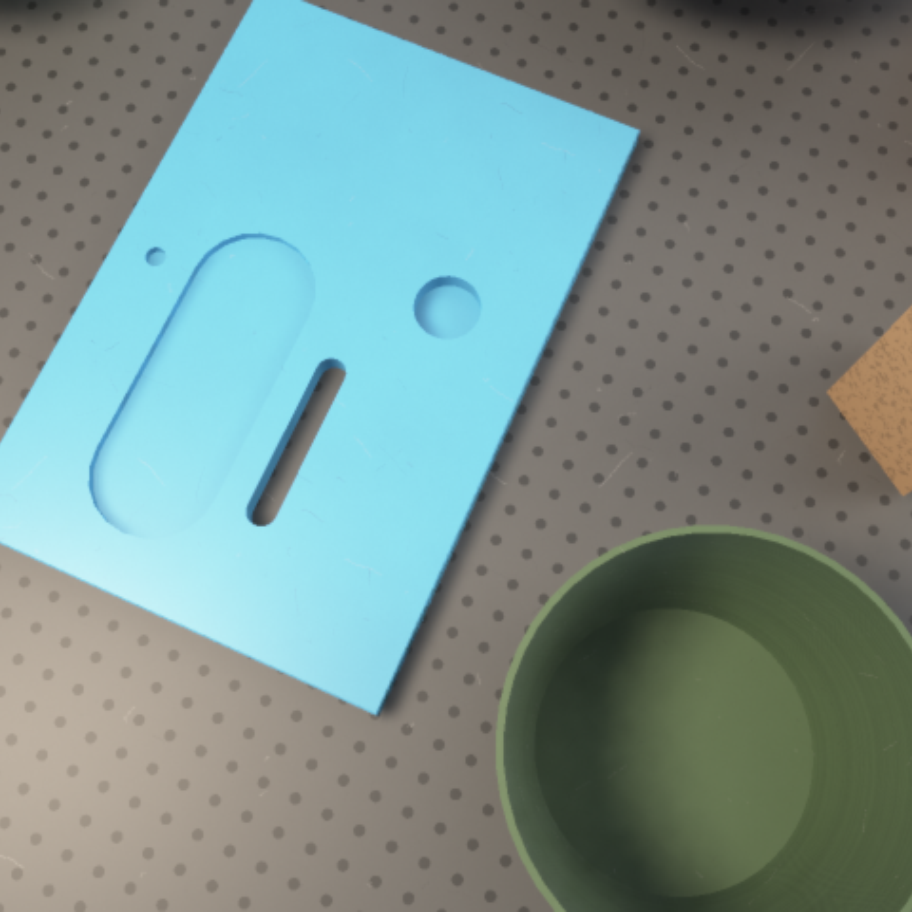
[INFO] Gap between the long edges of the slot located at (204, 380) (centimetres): 3.9
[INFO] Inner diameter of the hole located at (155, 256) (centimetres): 0.6
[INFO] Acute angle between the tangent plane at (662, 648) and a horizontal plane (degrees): 0
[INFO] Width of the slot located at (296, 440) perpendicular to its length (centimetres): 0.9
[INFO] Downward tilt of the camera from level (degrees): 75
